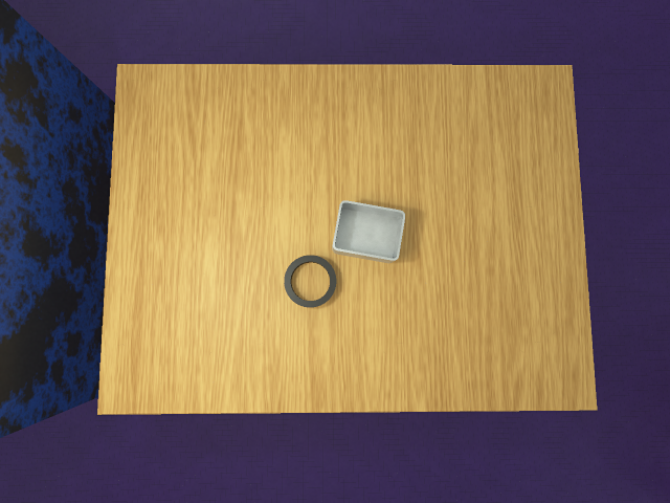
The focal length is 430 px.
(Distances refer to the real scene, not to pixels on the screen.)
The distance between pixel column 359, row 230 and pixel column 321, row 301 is 16.2 cm.
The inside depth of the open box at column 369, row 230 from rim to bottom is 5.5 cm.
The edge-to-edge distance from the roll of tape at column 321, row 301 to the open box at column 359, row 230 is 2.3 cm.
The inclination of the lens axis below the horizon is 83°.
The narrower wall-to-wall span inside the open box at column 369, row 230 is 8.9 cm.
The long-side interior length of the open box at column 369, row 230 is 11.7 cm.
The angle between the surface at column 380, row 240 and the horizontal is 0°.
